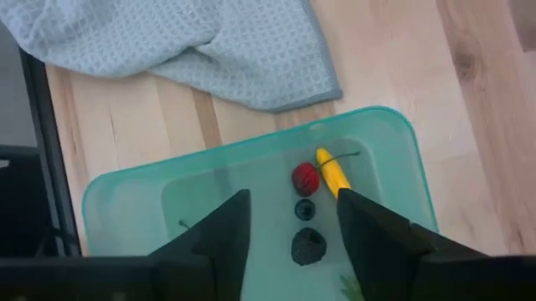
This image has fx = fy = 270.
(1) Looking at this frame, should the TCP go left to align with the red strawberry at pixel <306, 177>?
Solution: nope
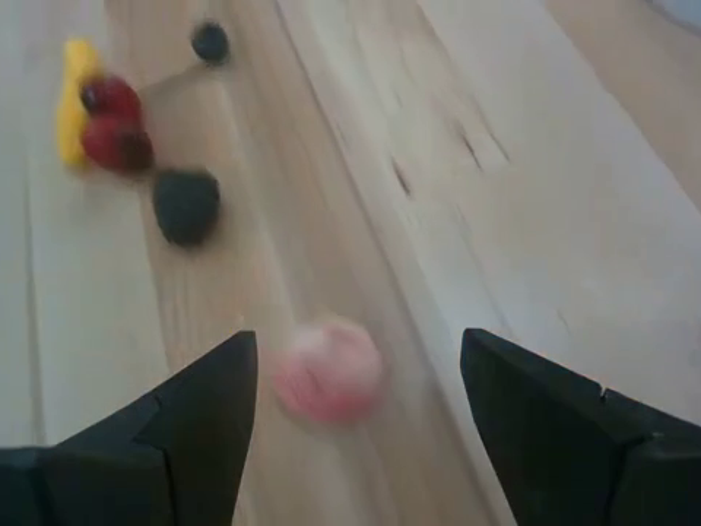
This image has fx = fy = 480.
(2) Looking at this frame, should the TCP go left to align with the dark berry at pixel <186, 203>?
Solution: yep
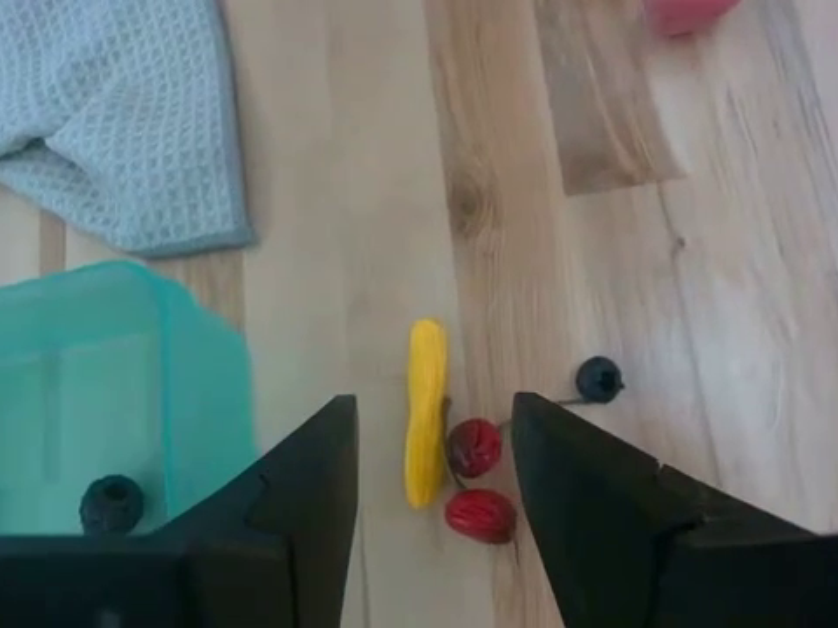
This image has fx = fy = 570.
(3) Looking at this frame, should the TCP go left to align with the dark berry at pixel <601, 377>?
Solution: nope
